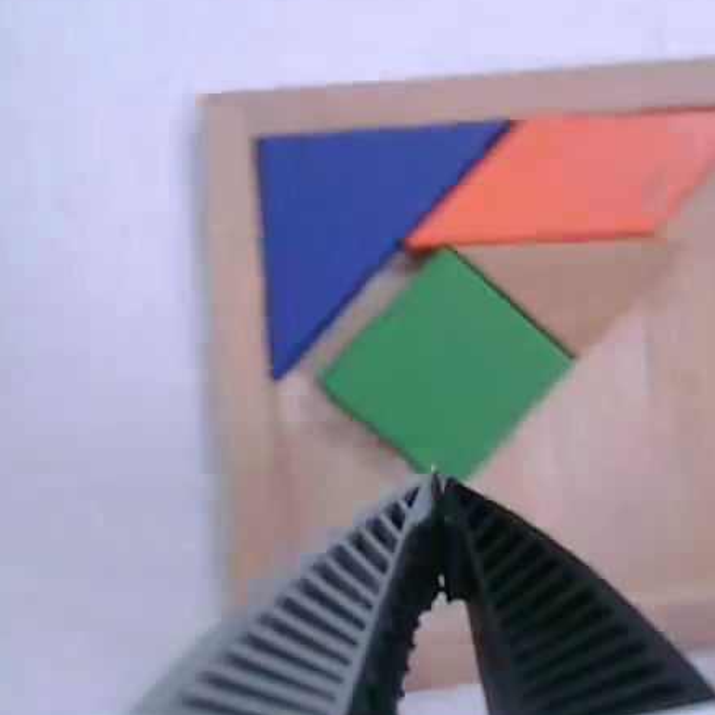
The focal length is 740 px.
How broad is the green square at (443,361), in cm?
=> roughly 3.2 cm
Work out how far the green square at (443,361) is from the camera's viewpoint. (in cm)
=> Close to 13.8 cm.
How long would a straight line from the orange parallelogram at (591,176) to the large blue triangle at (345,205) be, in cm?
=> It's about 4.6 cm.
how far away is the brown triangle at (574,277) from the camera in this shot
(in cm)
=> Looks like 13.9 cm.
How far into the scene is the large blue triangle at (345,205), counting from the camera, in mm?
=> It's about 137 mm away.
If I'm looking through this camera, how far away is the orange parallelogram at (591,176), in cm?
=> The orange parallelogram at (591,176) sits about 13.9 cm away.
